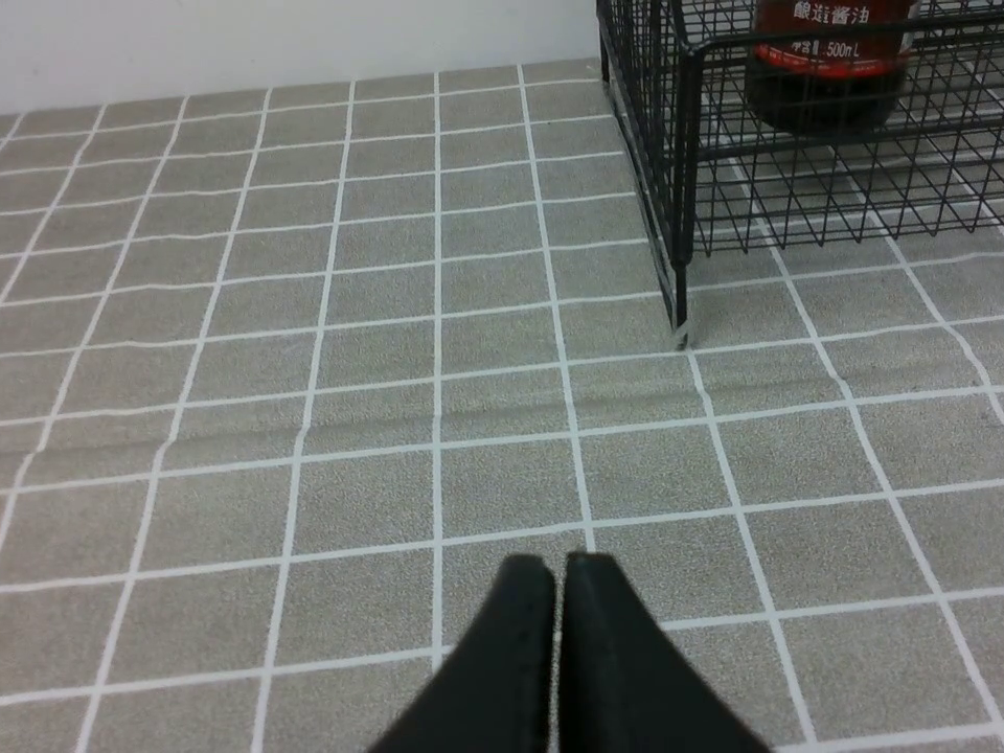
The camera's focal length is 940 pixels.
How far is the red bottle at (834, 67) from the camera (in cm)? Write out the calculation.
True size ≈ 6.2 cm
Opposite edges: (747, 67), (906, 67)
Size in the image = 906 - 747 = 159 px
Distance = focal length · true size / size in the image = 940 · 6.2 / 159 = 36.7 cm
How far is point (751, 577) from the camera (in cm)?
27.7
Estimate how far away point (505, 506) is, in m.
0.304
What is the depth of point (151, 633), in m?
0.279
